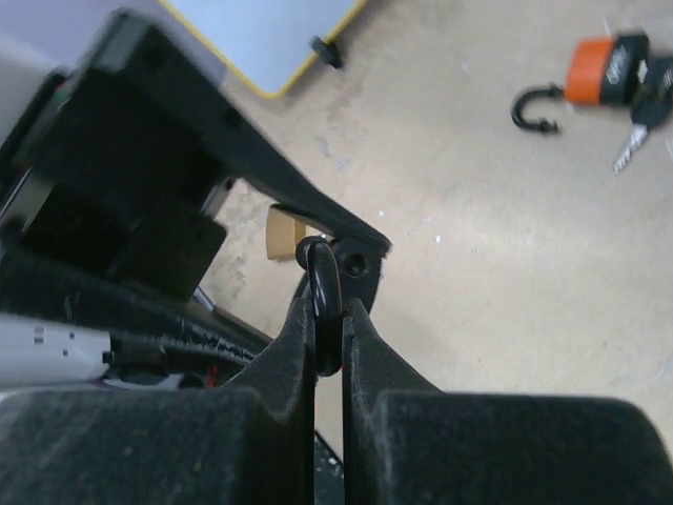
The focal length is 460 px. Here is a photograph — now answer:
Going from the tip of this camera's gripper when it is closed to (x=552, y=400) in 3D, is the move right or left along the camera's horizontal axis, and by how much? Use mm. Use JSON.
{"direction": "right", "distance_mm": 18}

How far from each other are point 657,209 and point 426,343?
195 millimetres

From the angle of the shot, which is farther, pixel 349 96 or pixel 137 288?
pixel 349 96

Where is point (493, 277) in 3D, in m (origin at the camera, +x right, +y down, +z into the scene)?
(0.124, 0.020, 0.359)

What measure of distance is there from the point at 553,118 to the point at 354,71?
237mm

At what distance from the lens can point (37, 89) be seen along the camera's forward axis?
5.59 inches

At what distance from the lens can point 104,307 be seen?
154 mm

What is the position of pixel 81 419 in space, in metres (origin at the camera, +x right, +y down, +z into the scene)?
(-0.019, 0.012, 0.033)

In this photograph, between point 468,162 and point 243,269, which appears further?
point 243,269

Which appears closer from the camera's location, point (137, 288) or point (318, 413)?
point (318, 413)

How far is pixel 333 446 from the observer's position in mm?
442

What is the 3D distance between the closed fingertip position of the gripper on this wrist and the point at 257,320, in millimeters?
427

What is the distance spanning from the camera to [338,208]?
0.181m

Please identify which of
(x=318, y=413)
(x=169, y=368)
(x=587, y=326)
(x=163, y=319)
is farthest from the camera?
(x=169, y=368)

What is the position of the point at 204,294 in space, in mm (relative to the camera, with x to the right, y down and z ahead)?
(-189, 60, 653)

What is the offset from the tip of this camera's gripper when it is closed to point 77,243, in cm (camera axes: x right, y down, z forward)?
(-9.2, -2.1, 1.5)

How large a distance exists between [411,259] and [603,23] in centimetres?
22.9

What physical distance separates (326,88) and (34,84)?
42.5 cm

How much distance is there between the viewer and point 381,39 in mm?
486

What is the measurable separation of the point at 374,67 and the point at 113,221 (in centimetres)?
38.6

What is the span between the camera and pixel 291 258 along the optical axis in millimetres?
527

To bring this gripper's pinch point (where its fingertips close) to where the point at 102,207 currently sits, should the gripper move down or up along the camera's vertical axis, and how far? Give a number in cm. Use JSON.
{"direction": "up", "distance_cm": 3.3}

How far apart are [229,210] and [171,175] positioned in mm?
471

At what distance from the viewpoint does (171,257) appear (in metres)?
0.197

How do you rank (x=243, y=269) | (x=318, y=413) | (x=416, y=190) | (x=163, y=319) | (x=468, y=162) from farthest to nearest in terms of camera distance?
(x=243, y=269)
(x=416, y=190)
(x=468, y=162)
(x=163, y=319)
(x=318, y=413)

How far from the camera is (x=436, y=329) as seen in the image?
38.7cm

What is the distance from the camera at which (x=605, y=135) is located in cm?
31.9
